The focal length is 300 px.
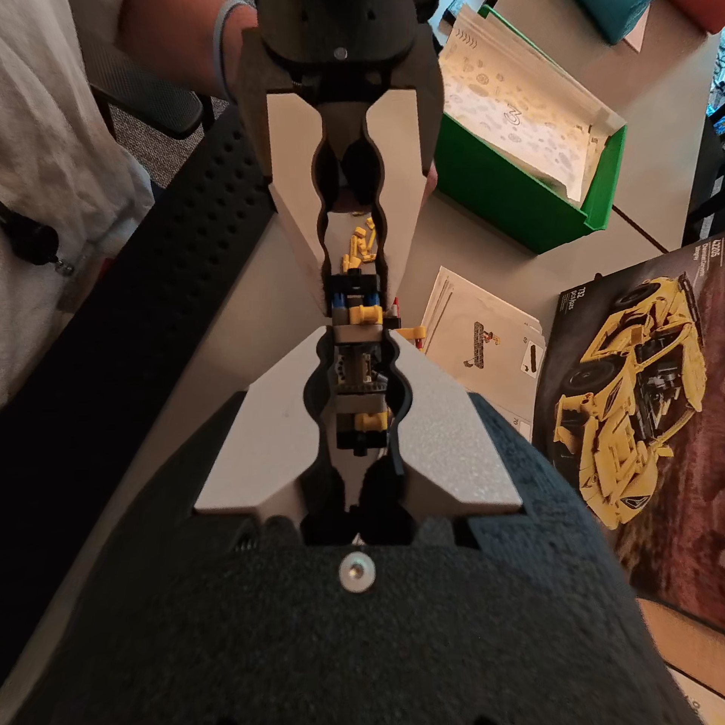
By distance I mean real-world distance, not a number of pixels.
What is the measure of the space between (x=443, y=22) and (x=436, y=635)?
0.81 metres

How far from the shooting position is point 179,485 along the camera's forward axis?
6.7 centimetres

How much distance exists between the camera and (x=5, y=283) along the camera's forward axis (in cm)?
22.0

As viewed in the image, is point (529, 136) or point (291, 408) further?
point (529, 136)

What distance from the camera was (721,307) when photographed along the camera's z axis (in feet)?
1.00

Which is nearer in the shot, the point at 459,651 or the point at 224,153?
the point at 459,651

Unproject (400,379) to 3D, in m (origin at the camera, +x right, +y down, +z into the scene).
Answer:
(0.013, 0.006, 0.100)

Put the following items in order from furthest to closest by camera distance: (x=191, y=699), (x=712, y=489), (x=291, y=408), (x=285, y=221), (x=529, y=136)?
(x=529, y=136), (x=712, y=489), (x=285, y=221), (x=291, y=408), (x=191, y=699)

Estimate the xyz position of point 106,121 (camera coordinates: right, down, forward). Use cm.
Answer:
(-32.7, -30.9, 38.9)

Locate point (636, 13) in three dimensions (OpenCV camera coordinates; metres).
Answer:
(0.567, -0.721, 0.629)

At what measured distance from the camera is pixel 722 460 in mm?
258

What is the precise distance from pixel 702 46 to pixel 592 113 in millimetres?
808

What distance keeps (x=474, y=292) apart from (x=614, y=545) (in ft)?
1.10

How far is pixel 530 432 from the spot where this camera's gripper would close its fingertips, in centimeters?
38.0

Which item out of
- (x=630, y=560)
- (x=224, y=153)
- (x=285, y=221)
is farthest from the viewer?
(x=224, y=153)

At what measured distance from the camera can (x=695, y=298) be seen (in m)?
0.33

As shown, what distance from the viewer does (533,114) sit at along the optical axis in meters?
0.45

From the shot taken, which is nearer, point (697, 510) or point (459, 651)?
point (459, 651)

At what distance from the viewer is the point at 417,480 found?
69mm

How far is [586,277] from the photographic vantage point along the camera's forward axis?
0.54 m

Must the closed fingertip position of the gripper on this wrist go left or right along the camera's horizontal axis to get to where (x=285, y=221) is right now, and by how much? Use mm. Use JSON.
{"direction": "left", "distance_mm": 35}

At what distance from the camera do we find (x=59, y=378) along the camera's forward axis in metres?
0.27

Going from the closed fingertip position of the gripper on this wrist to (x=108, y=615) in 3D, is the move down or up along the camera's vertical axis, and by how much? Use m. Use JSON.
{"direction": "down", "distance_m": 0.055}

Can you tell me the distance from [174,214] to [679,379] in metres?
0.55

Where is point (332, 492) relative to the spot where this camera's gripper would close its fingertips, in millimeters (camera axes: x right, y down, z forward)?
(-32, 162, 189)

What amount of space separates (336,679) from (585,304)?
1.812 feet
